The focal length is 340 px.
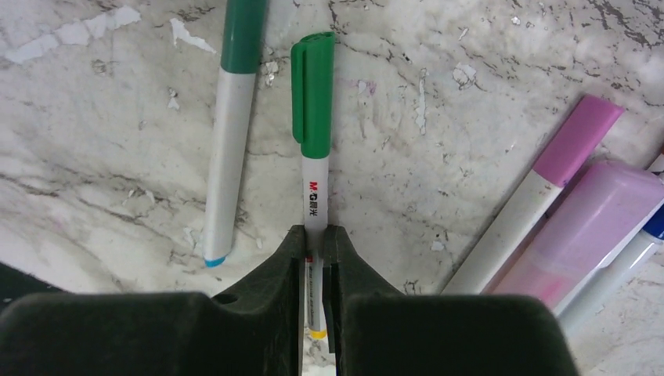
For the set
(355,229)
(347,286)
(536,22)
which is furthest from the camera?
(355,229)

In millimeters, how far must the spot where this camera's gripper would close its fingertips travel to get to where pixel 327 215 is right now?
8

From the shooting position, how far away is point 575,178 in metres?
0.124

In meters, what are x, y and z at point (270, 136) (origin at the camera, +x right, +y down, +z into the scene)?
(-0.025, -0.021, 0.135)

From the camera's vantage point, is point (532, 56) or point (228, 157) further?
point (228, 157)

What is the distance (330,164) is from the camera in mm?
138

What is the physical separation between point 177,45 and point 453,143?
0.108 m

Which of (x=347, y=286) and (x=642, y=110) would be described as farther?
(x=642, y=110)

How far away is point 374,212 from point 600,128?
0.084 m

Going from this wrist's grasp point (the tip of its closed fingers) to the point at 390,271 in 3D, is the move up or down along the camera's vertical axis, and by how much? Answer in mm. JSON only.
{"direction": "down", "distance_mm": 20}

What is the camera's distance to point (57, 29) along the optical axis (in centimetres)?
12.5

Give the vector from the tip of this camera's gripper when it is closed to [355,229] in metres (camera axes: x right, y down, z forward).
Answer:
(0.016, -0.001, 0.003)

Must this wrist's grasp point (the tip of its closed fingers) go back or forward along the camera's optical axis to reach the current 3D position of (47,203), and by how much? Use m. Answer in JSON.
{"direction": "forward", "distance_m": 0.019}

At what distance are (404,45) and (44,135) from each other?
158 mm

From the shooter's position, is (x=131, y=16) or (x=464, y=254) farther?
(x=464, y=254)

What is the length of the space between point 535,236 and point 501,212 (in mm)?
16

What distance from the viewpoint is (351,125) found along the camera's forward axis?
0.129 meters

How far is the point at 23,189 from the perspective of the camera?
0.543ft

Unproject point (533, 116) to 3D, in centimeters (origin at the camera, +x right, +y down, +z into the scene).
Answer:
(7.0, -2.6, 11.9)

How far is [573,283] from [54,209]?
24.0 centimetres

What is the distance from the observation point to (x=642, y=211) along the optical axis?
113 millimetres

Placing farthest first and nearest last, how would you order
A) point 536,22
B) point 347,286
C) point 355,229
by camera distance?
1. point 355,229
2. point 536,22
3. point 347,286

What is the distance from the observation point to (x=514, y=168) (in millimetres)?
130

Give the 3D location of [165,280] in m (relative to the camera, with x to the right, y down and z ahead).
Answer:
(-0.093, 0.050, 0.185)

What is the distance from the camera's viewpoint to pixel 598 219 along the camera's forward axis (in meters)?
0.116

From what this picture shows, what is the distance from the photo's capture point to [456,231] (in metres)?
0.146

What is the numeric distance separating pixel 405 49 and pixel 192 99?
8.2 centimetres
